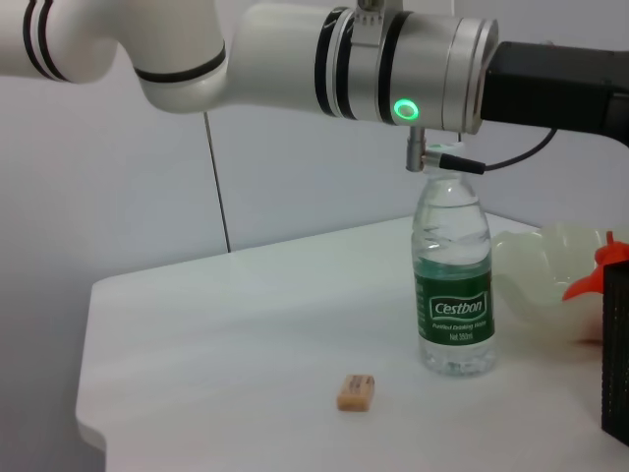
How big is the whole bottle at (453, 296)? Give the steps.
True span ≈ 15.5 cm
Edge pixels: (447, 174), (457, 374)
Span in the image = √((457 - 447)² + (374 - 174)²) = 200 px
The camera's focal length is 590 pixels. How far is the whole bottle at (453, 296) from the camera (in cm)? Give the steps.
Distance from the camera = focal length · true span / span in the image = 590 · 15.5 / 200 = 45.7 cm
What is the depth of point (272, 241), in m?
0.927
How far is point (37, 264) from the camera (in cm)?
82.3
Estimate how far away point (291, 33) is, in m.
0.363
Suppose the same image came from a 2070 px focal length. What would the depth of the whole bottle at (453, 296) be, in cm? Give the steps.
Distance from the camera = focal length · true span / span in the image = 2070 · 15.5 / 200 = 160.4 cm
